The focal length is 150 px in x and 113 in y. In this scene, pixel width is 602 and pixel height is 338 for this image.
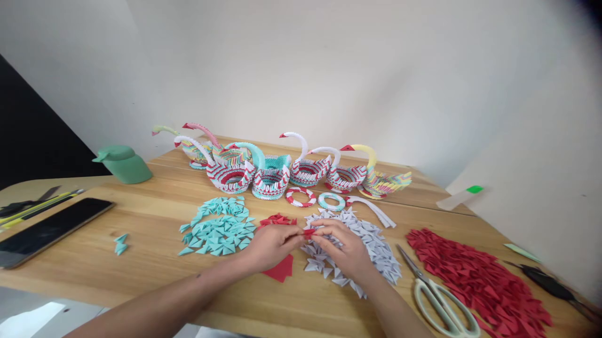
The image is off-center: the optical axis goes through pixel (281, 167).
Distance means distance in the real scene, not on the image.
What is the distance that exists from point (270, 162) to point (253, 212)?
255 mm

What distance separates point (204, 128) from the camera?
46.5 cm

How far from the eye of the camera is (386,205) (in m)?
0.54

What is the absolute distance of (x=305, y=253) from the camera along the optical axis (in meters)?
0.32

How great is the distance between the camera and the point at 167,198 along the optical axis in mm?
399

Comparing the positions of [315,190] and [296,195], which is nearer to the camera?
[296,195]

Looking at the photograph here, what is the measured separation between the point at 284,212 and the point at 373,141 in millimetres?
657

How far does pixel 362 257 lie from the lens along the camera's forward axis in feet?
0.76

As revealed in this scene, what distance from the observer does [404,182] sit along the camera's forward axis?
19.05 inches

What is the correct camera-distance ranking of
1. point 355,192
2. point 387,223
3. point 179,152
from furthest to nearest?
point 179,152
point 355,192
point 387,223

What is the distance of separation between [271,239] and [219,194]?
0.861 ft

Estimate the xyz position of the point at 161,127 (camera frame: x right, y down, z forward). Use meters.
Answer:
(-0.410, -0.183, 0.505)

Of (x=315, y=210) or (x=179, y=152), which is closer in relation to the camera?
(x=315, y=210)

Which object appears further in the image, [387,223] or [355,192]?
[355,192]

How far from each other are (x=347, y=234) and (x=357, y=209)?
255 mm

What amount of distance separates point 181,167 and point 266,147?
385 millimetres

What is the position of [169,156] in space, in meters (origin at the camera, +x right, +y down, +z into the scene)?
(-0.454, -0.066, 0.602)

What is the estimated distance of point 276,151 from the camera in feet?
2.39

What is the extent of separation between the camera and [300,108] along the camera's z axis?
0.67 metres

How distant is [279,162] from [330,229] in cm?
36.2

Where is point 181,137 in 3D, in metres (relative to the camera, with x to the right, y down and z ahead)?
(-0.255, -0.105, 0.377)

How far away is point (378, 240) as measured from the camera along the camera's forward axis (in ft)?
1.17

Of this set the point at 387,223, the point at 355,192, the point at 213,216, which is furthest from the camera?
the point at 355,192
